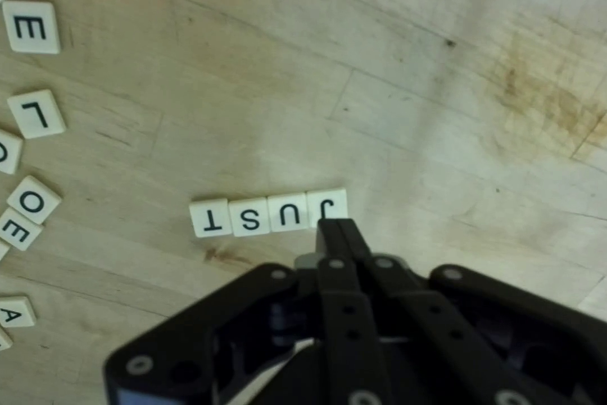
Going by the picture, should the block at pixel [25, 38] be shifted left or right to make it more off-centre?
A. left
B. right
A.
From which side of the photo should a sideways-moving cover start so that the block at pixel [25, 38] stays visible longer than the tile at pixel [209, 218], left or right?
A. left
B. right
B.
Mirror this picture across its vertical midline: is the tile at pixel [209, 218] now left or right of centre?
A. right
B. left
A.
